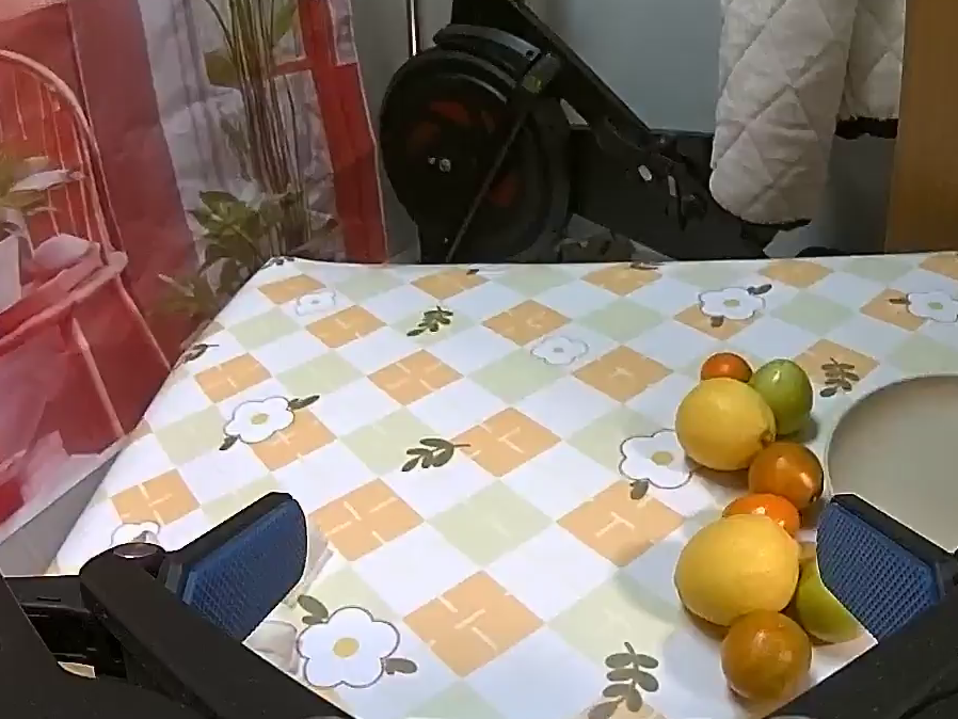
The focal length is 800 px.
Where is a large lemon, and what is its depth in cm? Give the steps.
Pixel: (722, 418)
Edge pixels: (690, 458), (754, 391)
Span in pixels = sqrt((754 - 690)^2 + (458 - 391)^2) = 93 px
Actual span ≈ 5.6 cm
Distance from the camera = focal length * actual span / span in pixels = 800 * 5.6 / 93 = 48.2 cm
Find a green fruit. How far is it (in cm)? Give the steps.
Pixel: (781, 384)
Edge pixels: (768, 362), (803, 424)
Span in pixels = sqrt((803 - 768)^2 + (424 - 362)^2) = 71 px
Actual span ≈ 4.7 cm
Distance from the camera = focal length * actual span / span in pixels = 800 * 4.7 / 71 = 53.0 cm
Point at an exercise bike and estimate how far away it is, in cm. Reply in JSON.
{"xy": [503, 133], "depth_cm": 145.3}
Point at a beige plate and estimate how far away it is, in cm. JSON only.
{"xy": [953, 457], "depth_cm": 46.9}
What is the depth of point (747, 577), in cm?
36.3
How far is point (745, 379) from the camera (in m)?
0.53
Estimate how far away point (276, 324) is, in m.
0.69
